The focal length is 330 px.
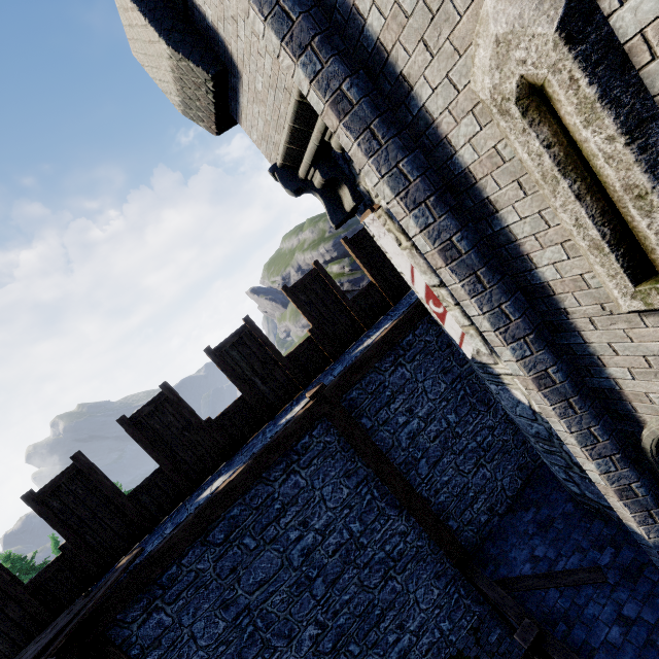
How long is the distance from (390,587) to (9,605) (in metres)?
6.79

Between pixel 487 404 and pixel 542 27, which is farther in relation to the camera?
pixel 487 404

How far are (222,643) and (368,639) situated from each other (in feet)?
9.01

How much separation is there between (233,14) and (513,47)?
10.8 ft

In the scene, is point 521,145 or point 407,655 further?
point 407,655

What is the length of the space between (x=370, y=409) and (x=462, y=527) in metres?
3.39

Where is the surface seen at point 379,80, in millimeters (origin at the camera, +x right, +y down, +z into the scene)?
(528, -2627, 3480)

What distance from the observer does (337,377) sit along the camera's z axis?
6.45 meters

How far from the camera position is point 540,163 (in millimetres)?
2703

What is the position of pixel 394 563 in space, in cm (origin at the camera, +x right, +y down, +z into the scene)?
(132, 471, 663)

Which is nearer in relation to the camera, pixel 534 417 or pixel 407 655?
pixel 534 417

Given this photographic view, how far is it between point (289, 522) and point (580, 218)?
6.29 metres

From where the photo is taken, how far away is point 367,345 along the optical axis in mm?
6766

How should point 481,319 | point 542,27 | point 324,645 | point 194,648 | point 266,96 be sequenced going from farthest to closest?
point 324,645 > point 194,648 > point 266,96 > point 481,319 > point 542,27

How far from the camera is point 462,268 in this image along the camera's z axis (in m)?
3.75

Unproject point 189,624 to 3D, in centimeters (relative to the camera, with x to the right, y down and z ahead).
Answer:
(-235, 496, 554)

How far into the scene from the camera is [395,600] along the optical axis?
6.59 metres

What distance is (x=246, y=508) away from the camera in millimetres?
5910

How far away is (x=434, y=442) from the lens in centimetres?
705

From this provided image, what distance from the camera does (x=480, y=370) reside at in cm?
594

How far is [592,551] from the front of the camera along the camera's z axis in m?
5.77

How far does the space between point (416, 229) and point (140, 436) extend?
243 inches

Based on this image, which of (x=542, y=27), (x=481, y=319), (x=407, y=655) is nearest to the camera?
(x=542, y=27)
